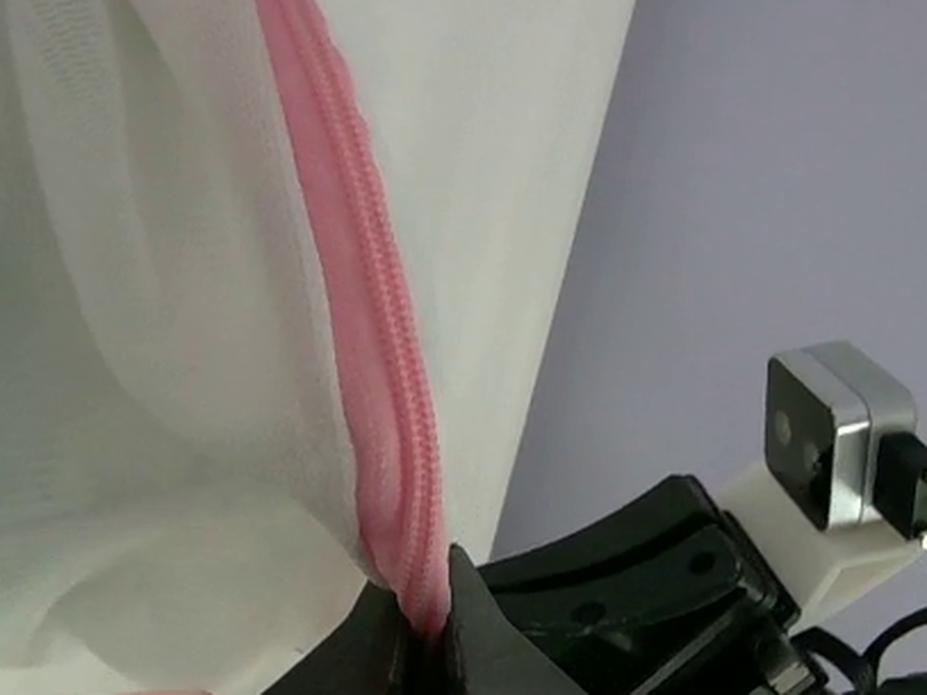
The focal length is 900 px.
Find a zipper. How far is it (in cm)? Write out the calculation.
Pixel: (372, 306)
Edge pixels: (322, 273), (400, 256)
Span in the image = √((400 − 322)² + (273 − 256)²) = 80 px
Actual span ≈ 1.1 cm
Depth = focal length × actual span / span in the image = 900 × 1.1 / 80 = 12.4 cm
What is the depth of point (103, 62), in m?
0.183
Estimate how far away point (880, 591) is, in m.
0.720
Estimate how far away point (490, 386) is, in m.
0.594
